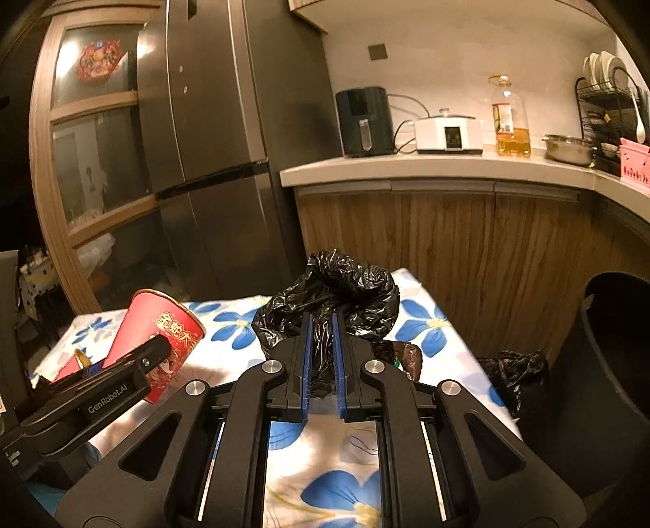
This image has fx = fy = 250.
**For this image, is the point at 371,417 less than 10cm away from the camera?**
Yes.

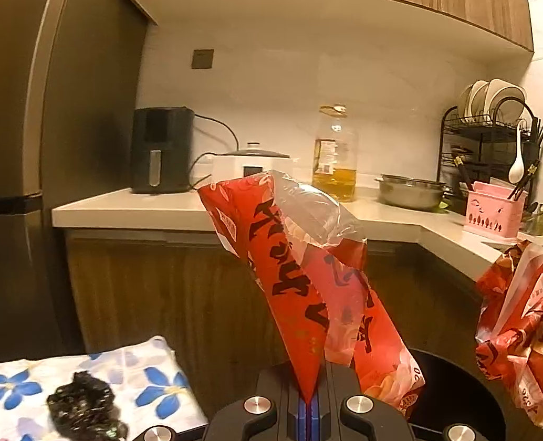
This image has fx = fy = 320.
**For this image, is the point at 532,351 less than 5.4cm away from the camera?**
No.

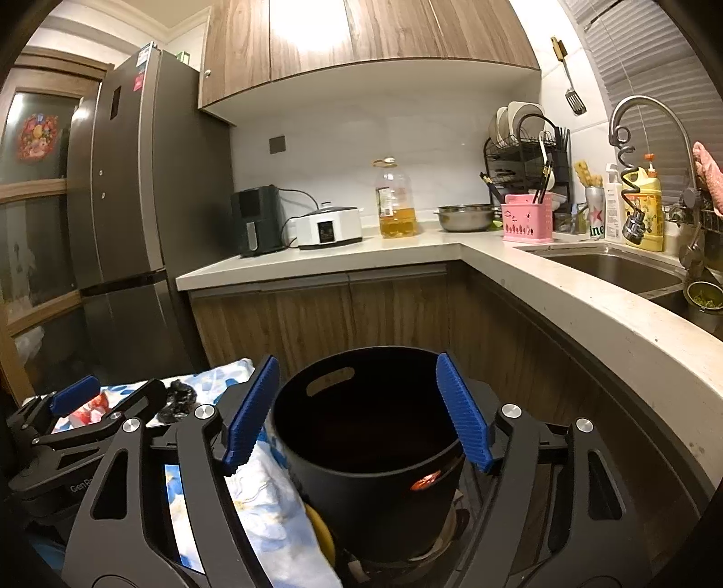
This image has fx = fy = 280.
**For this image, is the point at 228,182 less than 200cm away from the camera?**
Yes.

